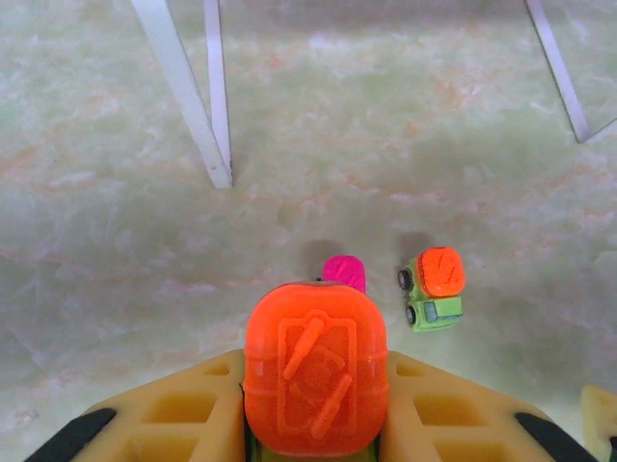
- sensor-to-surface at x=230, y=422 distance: 2.4in
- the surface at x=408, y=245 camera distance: 10.4in
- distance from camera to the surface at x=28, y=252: 9.8in
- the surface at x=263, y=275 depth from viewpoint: 9.9in
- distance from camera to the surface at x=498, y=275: 10.3in
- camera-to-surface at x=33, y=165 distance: 10.5in
